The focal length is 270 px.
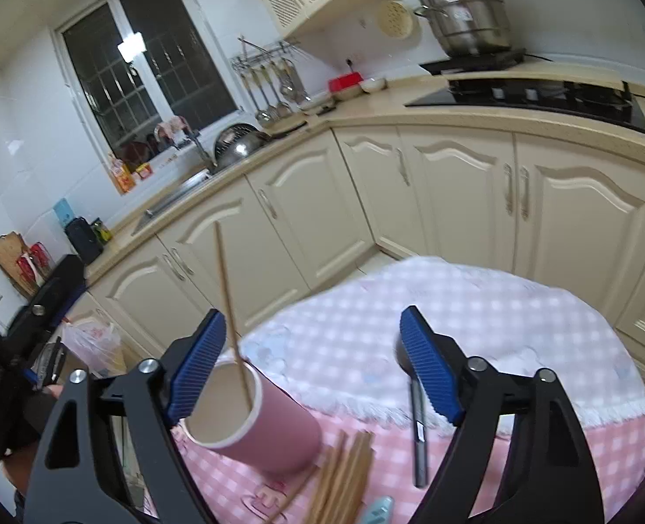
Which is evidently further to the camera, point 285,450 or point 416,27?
point 416,27

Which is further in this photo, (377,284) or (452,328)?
(377,284)

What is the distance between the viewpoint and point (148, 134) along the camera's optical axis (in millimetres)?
1234

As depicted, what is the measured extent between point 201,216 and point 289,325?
790 millimetres

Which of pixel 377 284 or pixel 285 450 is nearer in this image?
pixel 285 450

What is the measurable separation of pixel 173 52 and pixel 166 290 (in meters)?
1.394

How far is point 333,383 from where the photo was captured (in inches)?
10.63

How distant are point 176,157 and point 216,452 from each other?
5.136ft

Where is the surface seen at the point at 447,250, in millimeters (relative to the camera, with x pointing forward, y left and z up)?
(950, -475, 36)

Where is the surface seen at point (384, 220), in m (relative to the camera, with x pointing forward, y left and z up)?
(1.237, -0.290, 0.190)

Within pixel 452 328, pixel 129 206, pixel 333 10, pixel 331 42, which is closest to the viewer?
pixel 452 328

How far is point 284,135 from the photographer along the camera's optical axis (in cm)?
107.2

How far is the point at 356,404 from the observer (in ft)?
0.786

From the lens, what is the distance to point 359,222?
1364 mm

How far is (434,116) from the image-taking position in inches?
23.85

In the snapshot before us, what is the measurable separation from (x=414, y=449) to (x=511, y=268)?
2.372 ft

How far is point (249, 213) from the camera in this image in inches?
42.00

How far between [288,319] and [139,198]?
143.2 cm

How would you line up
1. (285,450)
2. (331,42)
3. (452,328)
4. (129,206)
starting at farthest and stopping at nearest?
(331,42) → (129,206) → (452,328) → (285,450)

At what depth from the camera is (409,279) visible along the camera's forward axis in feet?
1.107

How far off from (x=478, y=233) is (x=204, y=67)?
5.534 ft

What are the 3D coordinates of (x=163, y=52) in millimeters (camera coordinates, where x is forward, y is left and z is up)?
(1037, 953, 1232)

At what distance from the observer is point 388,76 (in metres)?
1.257
